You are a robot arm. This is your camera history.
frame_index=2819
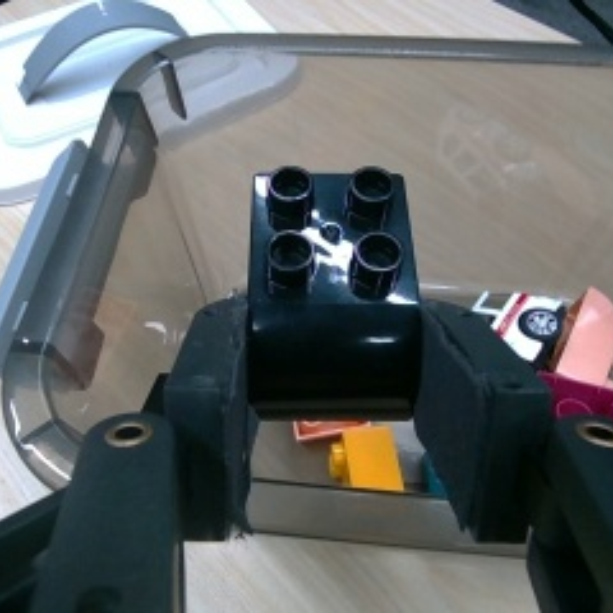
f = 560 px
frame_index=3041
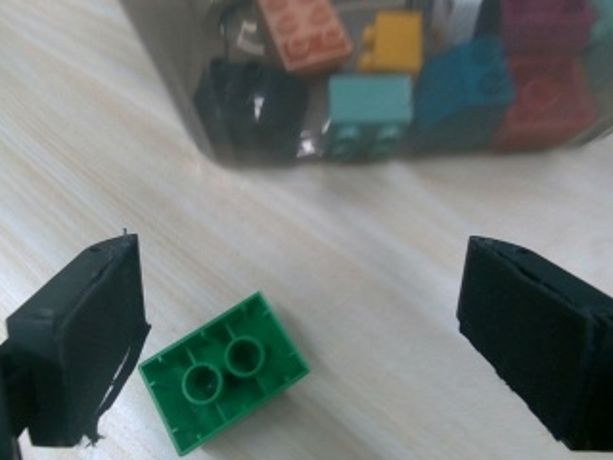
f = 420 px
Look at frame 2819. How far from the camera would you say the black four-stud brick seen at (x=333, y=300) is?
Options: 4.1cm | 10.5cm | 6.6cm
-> 10.5cm
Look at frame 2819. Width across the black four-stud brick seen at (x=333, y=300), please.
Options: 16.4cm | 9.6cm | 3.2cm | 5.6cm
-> 3.2cm
